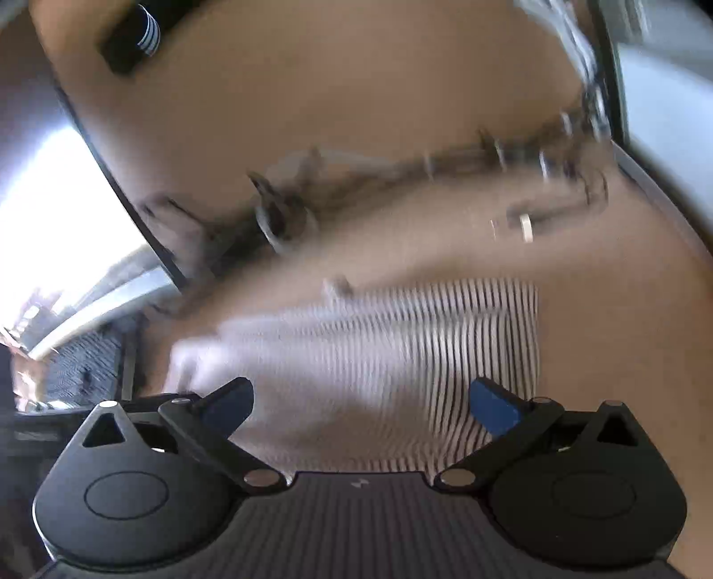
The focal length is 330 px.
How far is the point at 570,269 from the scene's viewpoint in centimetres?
19.2

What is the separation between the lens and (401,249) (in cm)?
27.8

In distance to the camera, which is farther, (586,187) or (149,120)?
(149,120)

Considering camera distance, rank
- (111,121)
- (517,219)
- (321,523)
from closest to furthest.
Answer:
1. (321,523)
2. (517,219)
3. (111,121)

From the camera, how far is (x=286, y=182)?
31.4 cm

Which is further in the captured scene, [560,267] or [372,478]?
[560,267]

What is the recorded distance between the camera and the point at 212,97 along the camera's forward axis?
11.22 inches

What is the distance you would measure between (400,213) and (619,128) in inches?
9.01

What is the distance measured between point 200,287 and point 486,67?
1.377 ft

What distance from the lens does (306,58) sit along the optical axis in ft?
0.82

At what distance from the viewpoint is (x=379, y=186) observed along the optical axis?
1.080 feet

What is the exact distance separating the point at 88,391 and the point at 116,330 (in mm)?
97

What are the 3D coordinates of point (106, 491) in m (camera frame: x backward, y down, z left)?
(-0.040, 0.034, 0.047)

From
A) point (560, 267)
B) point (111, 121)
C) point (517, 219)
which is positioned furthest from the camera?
point (111, 121)

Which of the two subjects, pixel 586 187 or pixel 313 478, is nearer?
pixel 313 478

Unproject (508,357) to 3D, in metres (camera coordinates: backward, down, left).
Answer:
(-0.150, 0.024, -0.070)

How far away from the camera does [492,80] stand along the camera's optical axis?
246 mm

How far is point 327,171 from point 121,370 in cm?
32.3

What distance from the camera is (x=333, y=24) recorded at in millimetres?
224

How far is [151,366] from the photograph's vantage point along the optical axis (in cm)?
33.4

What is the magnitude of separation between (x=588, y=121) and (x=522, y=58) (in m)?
0.09

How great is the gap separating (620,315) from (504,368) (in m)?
0.09

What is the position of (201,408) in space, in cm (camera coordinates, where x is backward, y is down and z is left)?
(-8.7, 3.0, 4.8)
